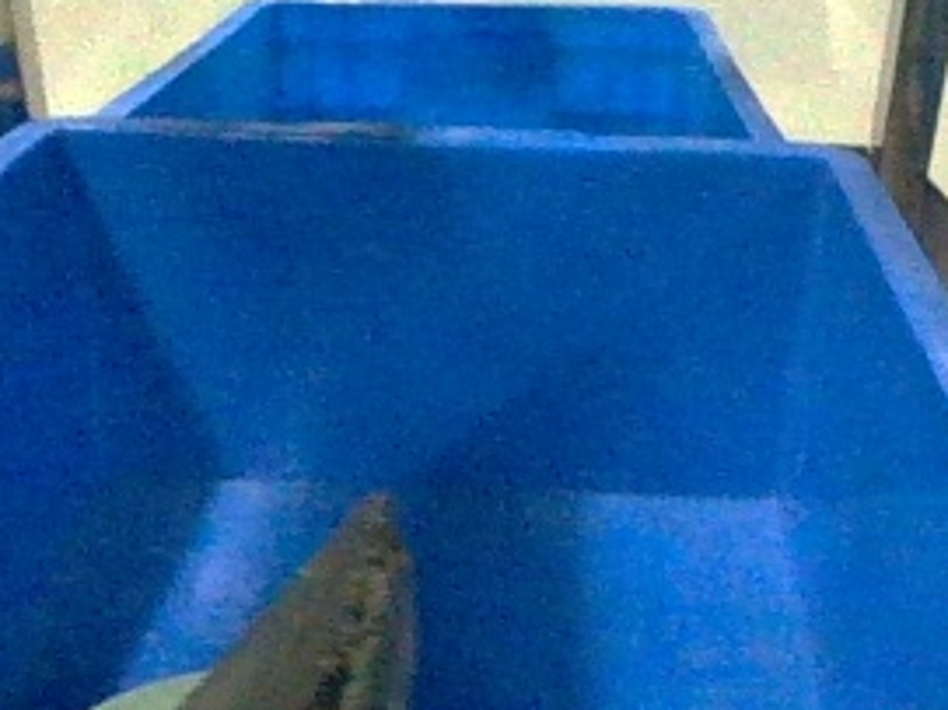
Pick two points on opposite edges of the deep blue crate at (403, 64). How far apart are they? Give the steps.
Actual size ≈ 32.9 cm
Opposite edges: (181, 58), (741, 74)
Size in pixels = √((741 - 181)² + (74 - 58)²) = 560 px
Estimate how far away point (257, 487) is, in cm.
64.5
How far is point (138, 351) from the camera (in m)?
0.629
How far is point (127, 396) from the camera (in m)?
0.628
